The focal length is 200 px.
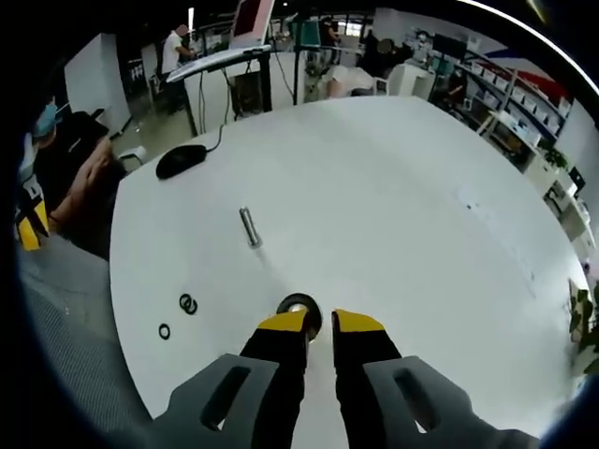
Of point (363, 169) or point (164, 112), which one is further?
point (164, 112)

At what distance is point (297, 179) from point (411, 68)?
136.65 inches

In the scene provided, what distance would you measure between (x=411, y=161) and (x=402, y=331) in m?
0.319

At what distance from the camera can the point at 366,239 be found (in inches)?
9.44

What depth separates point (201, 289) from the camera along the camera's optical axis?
0.620 feet

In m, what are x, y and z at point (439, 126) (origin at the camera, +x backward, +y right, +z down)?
(-0.514, 0.430, -0.331)

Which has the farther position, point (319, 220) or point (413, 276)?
point (319, 220)

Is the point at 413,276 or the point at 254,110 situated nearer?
the point at 413,276

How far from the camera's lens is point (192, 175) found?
29.9 cm

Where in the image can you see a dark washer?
(299, 305)

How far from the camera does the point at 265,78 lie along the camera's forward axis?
0.556 m

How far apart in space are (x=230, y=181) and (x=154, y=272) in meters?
0.180

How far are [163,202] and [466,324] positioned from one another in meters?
0.484

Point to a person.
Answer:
(71,182)

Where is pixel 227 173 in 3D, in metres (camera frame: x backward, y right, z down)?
(-0.302, -0.142, -0.084)

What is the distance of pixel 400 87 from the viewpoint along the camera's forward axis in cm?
239.8

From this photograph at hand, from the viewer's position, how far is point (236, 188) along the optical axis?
0.922 feet

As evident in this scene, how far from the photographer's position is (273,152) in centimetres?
33.8

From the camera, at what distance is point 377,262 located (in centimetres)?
22.2
